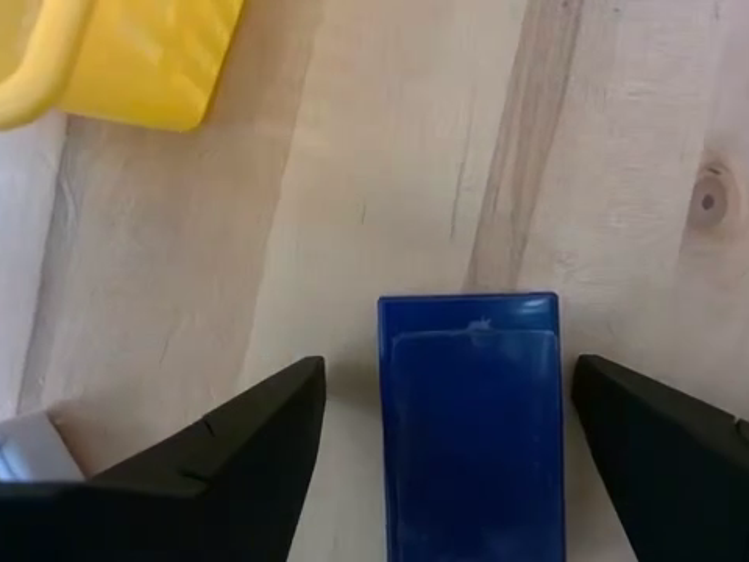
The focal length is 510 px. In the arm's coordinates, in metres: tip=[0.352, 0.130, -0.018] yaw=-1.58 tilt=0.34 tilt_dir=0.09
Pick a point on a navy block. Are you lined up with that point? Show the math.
Navy block: pixel (473, 422)
Spot straight below the gripper: (455, 373)
Gap right in the picture ≈ 0.002 m
Gap up in the picture ≈ -0.004 m
Picture right, in the arm's axes = (cos(yaw), sin(yaw)) = (cos(-1.58), sin(-1.58)) = (-0.009, -1.000)
Picture up, in the arm's axes = (-sin(yaw), cos(yaw)) = (1.000, -0.009)
Move = gap right × picture right + gap up × picture up = 0.002 × (-0.009, -1.000) + (-0.004) × (1.000, -0.009) = (-0.004, -0.002) m
Goal = tip + move = (0.352, 0.130) + (-0.004, -0.002) = (0.348, 0.128) m
Distance to move = √((-0.004)² + (-0.002)²) = 0.004 m
Lined up (within 0.02 m)? 0.004 < 0.02, so yes
